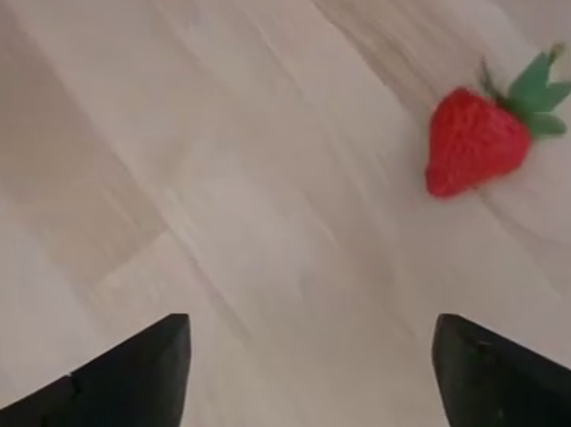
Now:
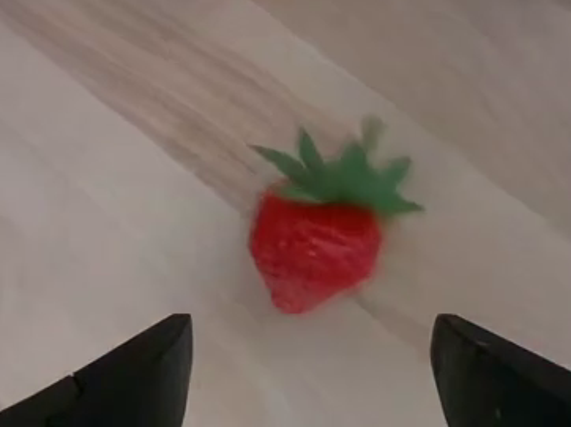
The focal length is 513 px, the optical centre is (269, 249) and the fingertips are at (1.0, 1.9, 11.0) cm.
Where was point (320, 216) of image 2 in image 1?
[496, 110]
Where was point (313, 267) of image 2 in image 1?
[475, 149]
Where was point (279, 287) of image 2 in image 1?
[445, 162]
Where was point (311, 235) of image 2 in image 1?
[482, 123]
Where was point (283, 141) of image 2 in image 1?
[458, 71]
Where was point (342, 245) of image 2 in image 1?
[504, 137]
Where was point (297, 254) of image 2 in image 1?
[466, 136]
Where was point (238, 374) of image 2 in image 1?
[380, 243]
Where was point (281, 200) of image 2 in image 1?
[466, 91]
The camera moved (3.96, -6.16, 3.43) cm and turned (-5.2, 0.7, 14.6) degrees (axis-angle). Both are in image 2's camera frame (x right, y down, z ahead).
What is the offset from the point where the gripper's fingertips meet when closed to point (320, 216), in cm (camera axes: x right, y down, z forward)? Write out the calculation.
Match in image 1: (496, 110)
Lens distortion: small
Corrected for the turn = (496, 110) rotated by (5.2, -0.7, -14.6) degrees = (447, 6)
Disparity in y = 6 - 216 = -210 px
Pixels from centre = 6 - 249 = -243 px
Depth = (focal length * move down - pixels from centre * move ahead) / disparity = (513 * (-6.16) - (-243) * 3.43) / (-210) = (-3160.08 - (-833.49)) / (-210) = -2326.59 / (-210) = 11.1 cm
Right of the camera = (x - centre x) * depth / focal length = (320 - 269) * 11.1 / 513 = 1.1 cm
Down from the camera = (y - centre y) * depth / focal length = (216 - 249) * 11.1 / 513 = -0.7 cm
From the fingertips = (right, down, depth) - fingertips = (1.1, -0.7, 11.1) - (1.0, 1.9, 11.0) = (0.1, -2.6, 0.1) cm
Between the fingers? no
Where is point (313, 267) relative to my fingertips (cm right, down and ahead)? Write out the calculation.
Match in image 1: (475, 149)
Lens distortion: small
Corrected for the turn = (475, 149) rotated by (5.2, -0.7, -14.6) degrees = (435, 51)
Disparity in y = 51 - 267 = -216 px
Pixels from centre = 51 - 249 = -198 px
Depth = (focal length * move down - pixels from centre * move ahead) / disparity = (513 * (-6.16) - (-198) * 3.43) / (-216) = (-3160.08 - (-679.14)) / (-216) = -2480.94 / (-216) = 11.5 cm
Right of the camera = (x - centre x) * depth / focal length = (313 - 269) * 11.5 / 513 = 1.0 cm
Down from the camera = (y - centre y) * depth / focal length = (267 - 249) * 11.5 / 513 = 0.4 cm
From the fingertips = (right, down, depth) - fingertips = (1.0, 0.4, 11.5) - (1.0, 1.9, 11.0) = (0.0, -1.5, 0.5) cm
Between the fingers? maybe
